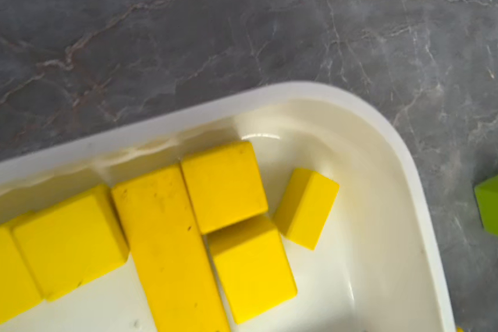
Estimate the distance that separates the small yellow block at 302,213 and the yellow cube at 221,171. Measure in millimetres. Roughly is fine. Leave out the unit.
40
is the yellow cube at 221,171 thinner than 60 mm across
Yep
